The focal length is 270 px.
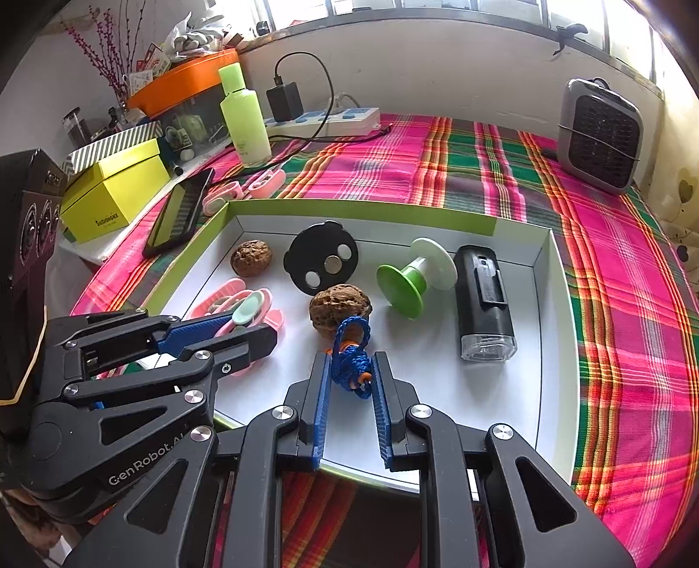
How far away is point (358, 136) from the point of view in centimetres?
33.2

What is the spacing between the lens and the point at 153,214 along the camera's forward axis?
0.32 m

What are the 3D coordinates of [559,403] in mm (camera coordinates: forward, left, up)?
(82, -93, -48)

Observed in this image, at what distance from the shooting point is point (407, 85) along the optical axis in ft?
1.29

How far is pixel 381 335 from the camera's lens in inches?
5.64

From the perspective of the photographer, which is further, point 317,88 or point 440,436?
point 317,88

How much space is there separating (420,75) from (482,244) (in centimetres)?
43.8

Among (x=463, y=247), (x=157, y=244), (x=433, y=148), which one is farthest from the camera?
(x=433, y=148)

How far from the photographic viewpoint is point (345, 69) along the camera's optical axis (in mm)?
401

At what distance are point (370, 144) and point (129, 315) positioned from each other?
12.56 inches

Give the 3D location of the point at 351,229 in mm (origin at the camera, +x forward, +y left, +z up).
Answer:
(183, -3, 44)

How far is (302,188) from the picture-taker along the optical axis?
25.5 centimetres

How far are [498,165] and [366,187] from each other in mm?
157

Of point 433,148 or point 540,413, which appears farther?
point 433,148

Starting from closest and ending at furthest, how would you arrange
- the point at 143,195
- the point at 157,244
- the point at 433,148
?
the point at 157,244, the point at 433,148, the point at 143,195

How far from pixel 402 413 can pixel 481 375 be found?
6.6cm

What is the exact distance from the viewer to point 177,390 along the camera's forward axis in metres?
0.08

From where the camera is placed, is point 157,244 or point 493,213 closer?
point 493,213

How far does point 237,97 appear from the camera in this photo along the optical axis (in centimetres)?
24.9

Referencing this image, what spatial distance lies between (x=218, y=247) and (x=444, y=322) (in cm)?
17.6

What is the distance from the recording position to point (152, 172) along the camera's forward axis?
0.36 m

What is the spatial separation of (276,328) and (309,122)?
34.1cm

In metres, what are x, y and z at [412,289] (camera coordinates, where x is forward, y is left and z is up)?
(0.122, -0.030, 0.002)
